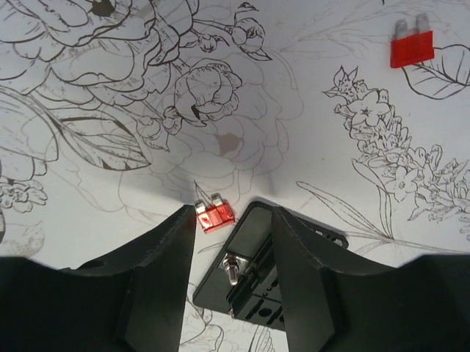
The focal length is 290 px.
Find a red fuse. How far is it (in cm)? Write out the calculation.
Position in the image: (412, 49)
Opposite edges: (404, 20), (415, 63)
Apparent size = √((415 - 404)² + (63 - 20)²) = 44 px
Physical size ≈ 2.0 cm
Distance from the camera = focal length · physical size / apparent size = 290 · 2.0 / 44 = 13.2 cm
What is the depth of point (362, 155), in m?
0.157
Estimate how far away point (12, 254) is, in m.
0.161
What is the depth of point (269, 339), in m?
0.220
